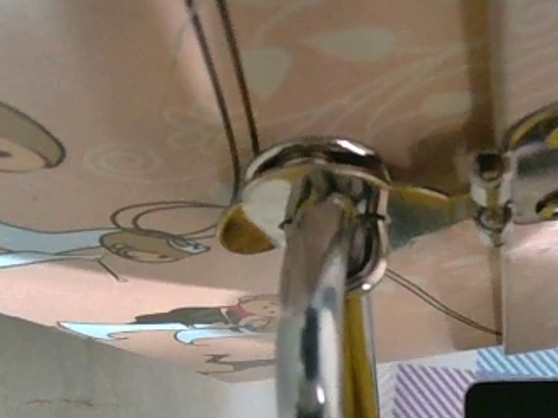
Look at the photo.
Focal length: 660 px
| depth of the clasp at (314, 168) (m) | 0.06 |
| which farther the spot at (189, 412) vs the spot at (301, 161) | spot at (189, 412) |
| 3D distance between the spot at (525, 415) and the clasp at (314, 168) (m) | 0.15 |
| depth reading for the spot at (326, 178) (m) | 0.06 |
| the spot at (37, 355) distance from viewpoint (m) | 0.16 |
